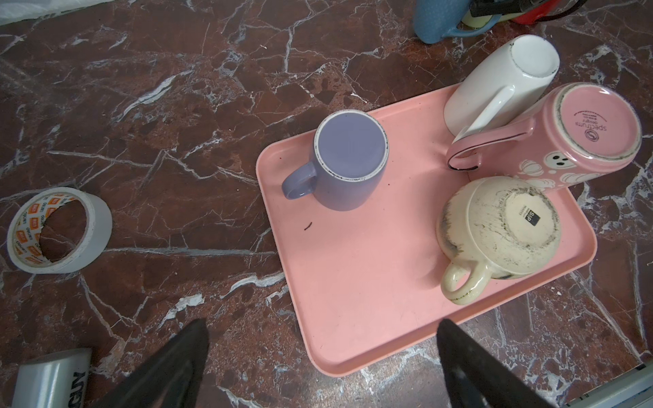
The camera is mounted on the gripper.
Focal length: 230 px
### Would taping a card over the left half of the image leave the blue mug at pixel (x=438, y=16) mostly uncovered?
Yes.

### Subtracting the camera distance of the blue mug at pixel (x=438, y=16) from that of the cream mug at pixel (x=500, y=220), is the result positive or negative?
Negative.

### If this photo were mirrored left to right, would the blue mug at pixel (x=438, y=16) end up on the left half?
Yes.

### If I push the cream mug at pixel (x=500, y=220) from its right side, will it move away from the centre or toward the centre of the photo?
Toward the centre.

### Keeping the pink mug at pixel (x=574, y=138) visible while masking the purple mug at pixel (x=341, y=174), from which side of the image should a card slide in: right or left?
Left.

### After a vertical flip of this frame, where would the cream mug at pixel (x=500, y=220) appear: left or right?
Right.

